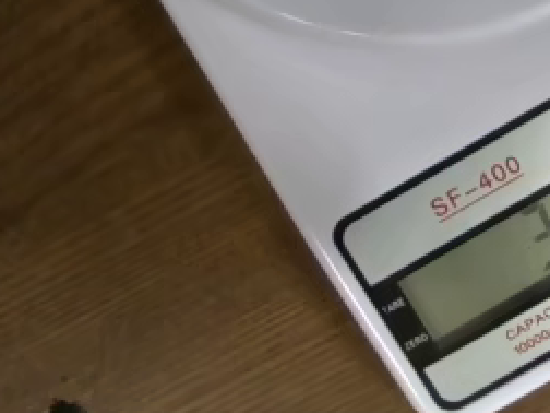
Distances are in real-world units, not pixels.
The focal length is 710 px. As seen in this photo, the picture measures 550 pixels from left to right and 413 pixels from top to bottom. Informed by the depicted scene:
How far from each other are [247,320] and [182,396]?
2.7 centimetres

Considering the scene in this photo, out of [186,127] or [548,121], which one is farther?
[186,127]

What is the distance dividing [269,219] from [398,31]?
6.4cm

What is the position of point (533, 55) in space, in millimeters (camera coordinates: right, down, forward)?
(56, -33, 148)

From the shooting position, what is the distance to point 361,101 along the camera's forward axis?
15.6cm

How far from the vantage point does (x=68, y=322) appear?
0.201m

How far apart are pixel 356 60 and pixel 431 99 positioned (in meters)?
0.018

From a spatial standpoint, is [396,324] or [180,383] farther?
[180,383]

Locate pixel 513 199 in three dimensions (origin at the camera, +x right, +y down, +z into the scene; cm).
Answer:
(5.4, -0.2, 15.6)

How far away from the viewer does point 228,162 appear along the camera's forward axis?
0.188m

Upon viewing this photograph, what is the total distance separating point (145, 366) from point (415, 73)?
0.346 ft

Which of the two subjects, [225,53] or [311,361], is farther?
[311,361]

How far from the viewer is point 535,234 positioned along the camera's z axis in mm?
157

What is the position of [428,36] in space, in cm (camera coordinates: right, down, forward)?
(3.2, -3.5, 14.5)

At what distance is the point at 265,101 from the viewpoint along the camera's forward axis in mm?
159

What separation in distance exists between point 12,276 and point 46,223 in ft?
0.055

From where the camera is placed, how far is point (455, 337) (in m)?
0.165

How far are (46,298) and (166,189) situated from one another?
0.043 metres

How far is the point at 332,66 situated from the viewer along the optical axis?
0.510ft

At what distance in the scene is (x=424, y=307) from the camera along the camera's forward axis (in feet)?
0.537

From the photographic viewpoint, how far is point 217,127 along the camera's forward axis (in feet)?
0.615
